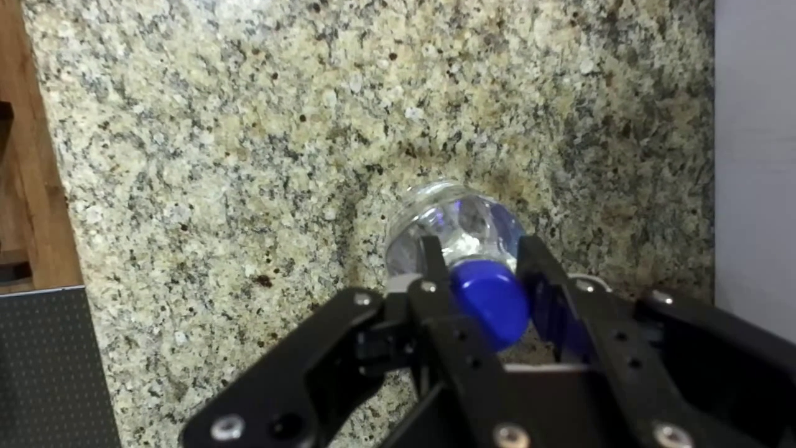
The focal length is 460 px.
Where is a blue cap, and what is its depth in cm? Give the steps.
Location: (487, 291)
Edge pixels: (464, 261), (522, 335)
Span in pixels = √((522 - 464)² + (335 - 261)²) = 94 px
Real span ≈ 3.1 cm
Distance = focal length · real span / span in pixels = 460 · 3.1 / 94 = 15.2 cm
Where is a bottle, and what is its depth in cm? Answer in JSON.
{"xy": [446, 210], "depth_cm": 19.8}
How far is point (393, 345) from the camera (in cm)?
12.0
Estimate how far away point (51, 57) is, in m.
0.302
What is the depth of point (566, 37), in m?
0.308
